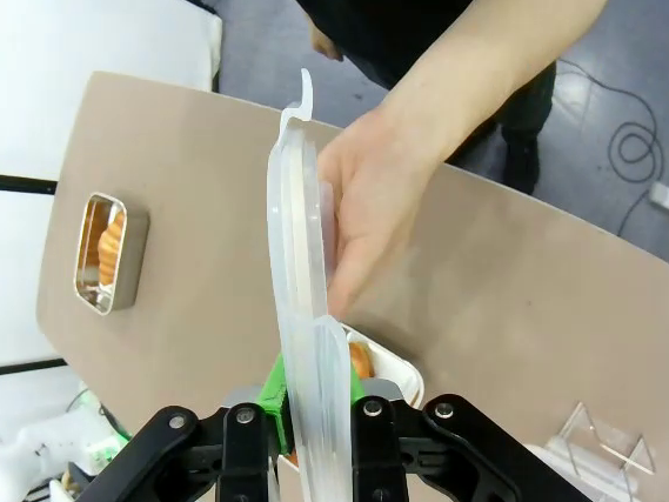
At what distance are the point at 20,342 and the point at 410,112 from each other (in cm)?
176.5

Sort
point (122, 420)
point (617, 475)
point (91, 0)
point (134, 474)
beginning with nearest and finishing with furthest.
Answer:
point (134, 474), point (617, 475), point (122, 420), point (91, 0)

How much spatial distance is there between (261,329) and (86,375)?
47.2 centimetres

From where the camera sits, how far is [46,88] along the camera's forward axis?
1.119 m

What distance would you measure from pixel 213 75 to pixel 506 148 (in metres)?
1.254

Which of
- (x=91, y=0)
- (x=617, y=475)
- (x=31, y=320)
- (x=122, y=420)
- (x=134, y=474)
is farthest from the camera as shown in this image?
(x=31, y=320)

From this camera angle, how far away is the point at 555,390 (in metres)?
0.379

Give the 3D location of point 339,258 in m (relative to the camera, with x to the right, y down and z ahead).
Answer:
(0.003, 0.004, 0.249)

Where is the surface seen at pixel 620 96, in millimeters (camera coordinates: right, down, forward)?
(881, -484, 1058)

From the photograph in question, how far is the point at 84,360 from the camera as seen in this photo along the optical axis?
2.408 ft

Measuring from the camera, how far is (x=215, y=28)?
169.4cm

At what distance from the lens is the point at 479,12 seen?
24.1cm

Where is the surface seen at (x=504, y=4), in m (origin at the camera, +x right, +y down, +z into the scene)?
(0.112, -0.163, 0.234)

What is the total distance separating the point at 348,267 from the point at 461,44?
0.156m

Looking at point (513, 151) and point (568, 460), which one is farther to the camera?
point (513, 151)

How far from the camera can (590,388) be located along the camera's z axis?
362 millimetres

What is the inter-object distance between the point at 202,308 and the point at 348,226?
0.404 metres

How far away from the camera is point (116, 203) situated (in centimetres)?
60.1

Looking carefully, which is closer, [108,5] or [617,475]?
[617,475]

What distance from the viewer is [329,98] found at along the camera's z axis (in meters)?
1.527

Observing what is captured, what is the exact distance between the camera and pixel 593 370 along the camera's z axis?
36.2 centimetres

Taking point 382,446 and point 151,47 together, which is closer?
point 382,446

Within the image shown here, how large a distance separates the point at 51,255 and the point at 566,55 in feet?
5.032
